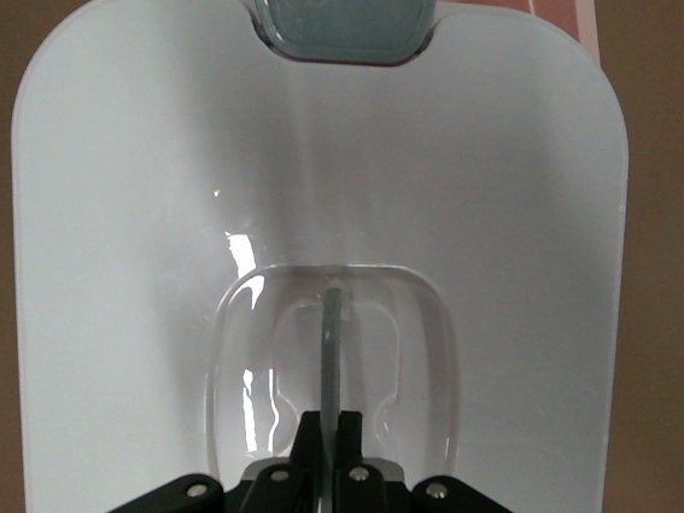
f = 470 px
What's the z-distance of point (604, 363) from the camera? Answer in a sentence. The depth of point (604, 363) is 0.191 m.
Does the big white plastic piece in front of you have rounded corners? Yes, its corners are rounded.
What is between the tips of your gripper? A thin grey strip, like a handle
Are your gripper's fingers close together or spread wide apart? Close together
